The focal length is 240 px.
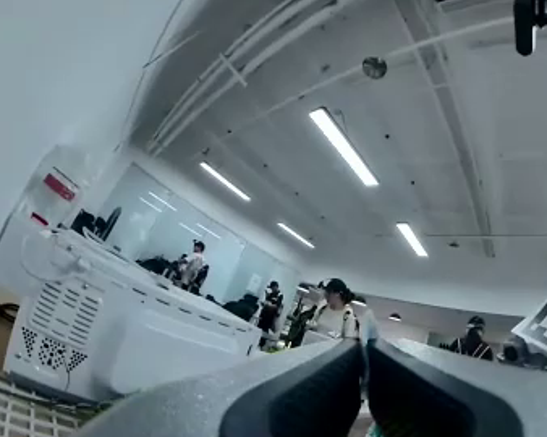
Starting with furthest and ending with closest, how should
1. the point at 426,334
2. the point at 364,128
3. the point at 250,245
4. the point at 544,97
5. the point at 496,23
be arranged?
the point at 250,245 → the point at 426,334 → the point at 364,128 → the point at 544,97 → the point at 496,23

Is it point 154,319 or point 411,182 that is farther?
point 411,182

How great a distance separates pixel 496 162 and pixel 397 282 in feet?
11.987

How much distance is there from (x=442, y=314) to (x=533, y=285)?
207.5 cm

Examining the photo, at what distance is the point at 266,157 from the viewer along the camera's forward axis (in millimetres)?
5206

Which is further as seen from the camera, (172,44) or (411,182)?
(411,182)

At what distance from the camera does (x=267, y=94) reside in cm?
361.2

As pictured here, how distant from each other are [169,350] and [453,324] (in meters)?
5.785

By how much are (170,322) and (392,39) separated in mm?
2785

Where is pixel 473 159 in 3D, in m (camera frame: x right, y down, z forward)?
(2.365, -0.761, 2.247)

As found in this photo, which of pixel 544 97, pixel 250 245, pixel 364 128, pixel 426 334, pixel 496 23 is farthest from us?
pixel 250 245

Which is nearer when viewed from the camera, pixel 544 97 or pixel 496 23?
pixel 496 23

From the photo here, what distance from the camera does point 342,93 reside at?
286.1cm

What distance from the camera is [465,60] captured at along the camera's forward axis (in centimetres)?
157.5

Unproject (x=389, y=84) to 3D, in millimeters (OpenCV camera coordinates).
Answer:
(1226, -1570, 2370)

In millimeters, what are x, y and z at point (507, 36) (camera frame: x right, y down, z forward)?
(1823, -1646, 1140)

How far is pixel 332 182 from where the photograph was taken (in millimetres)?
4754

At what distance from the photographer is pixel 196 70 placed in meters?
3.365

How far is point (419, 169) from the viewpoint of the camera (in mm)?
3162

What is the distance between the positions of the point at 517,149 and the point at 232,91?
14.035ft

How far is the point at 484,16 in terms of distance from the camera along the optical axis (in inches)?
44.61

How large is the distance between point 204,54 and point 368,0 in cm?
221.7

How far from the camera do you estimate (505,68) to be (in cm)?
135.2
